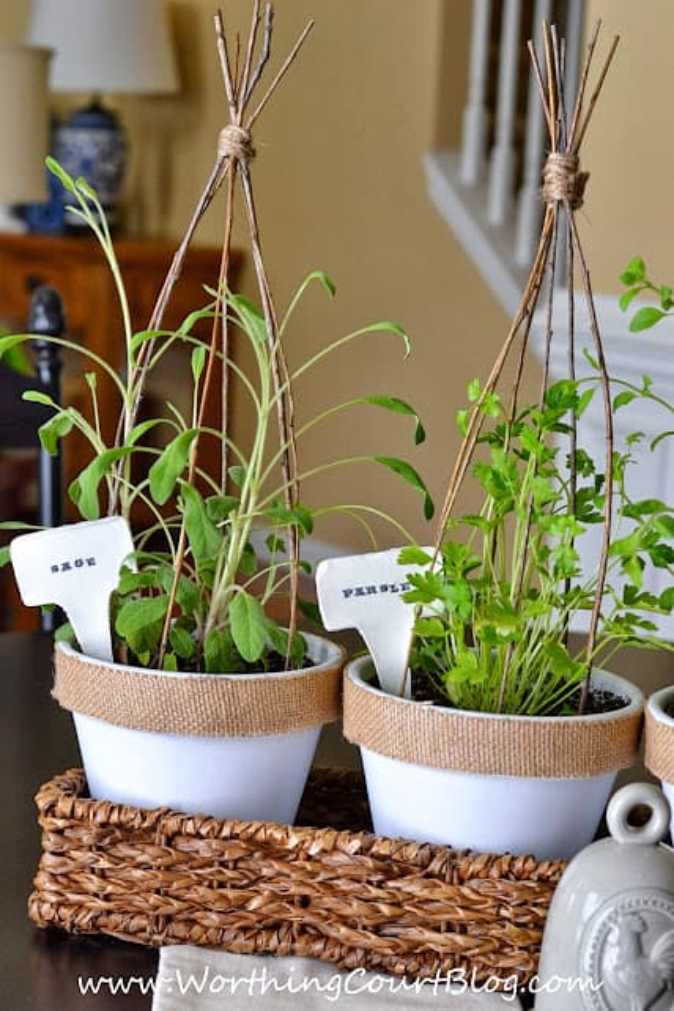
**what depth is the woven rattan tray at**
4.1 ft

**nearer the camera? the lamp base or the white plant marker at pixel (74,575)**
the white plant marker

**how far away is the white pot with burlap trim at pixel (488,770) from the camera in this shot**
4.0 ft

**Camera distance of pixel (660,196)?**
9.0 ft

